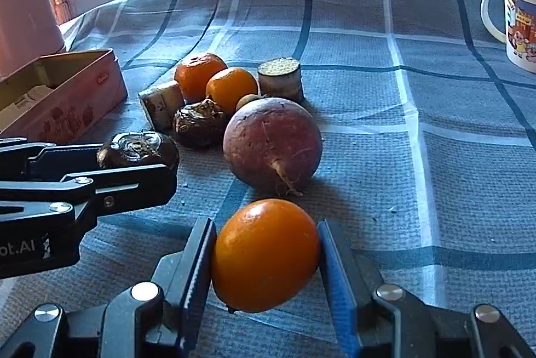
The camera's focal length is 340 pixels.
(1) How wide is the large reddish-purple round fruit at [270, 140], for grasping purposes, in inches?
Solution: 2.0
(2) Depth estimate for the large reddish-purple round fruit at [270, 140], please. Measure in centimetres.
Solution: 16.1
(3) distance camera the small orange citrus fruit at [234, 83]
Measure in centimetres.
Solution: 24.6
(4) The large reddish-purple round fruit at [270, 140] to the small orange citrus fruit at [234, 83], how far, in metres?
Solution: 0.099
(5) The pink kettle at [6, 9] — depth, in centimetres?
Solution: 38.5
